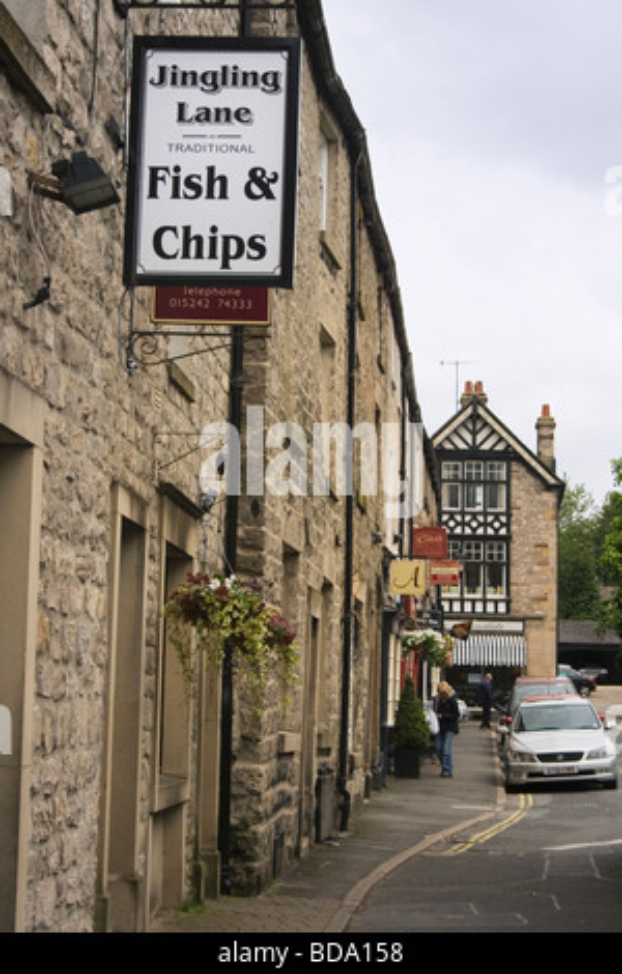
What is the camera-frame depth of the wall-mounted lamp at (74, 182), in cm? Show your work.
Edge pixels: (34, 193), (100, 164)
Actual size parallel to the image plane ≈ 31.3 cm
Apparent size = √((100 − 34)² + (193 − 164)²) = 72 px
Focal length ≈ 1610 px
Depth = focal length × actual size ÷ apparent size = 1610 × 31.3 ÷ 72 = 699.9 cm
